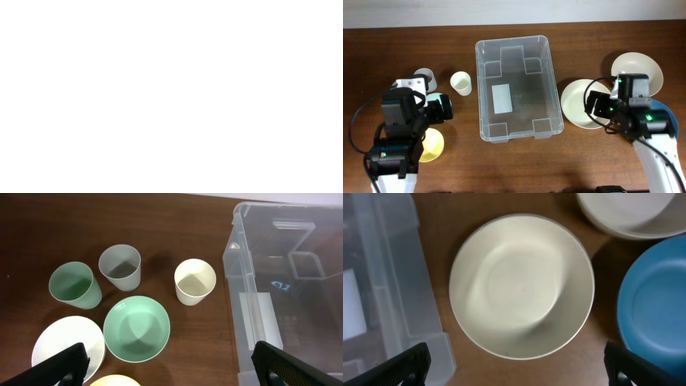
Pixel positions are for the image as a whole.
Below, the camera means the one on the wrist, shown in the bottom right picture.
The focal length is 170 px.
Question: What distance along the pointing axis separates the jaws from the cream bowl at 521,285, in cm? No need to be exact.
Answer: Estimated 20cm.

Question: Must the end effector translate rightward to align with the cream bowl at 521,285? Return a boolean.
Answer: True

